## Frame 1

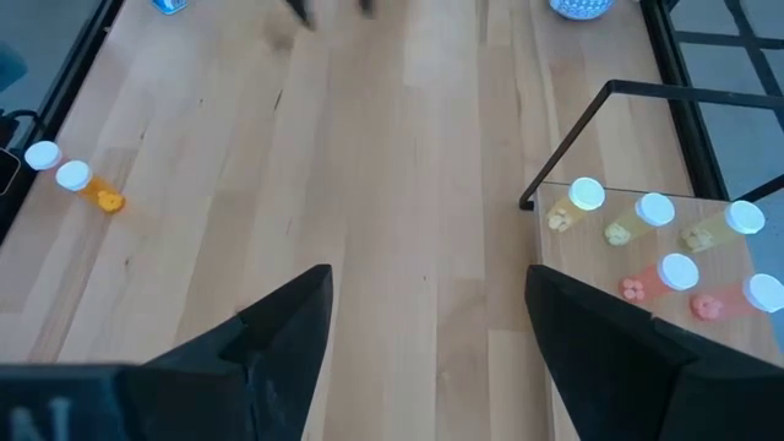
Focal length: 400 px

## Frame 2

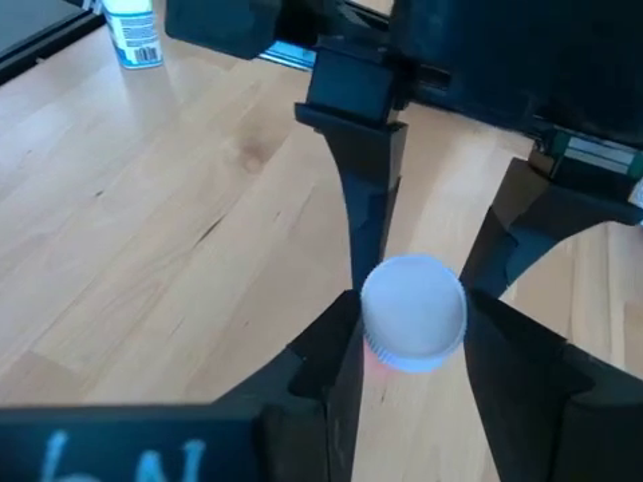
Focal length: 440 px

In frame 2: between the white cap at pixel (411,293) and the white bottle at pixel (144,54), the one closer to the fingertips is the white cap.
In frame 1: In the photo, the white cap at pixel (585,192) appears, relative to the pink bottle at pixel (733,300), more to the left.
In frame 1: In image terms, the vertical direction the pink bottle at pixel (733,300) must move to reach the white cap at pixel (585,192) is up.
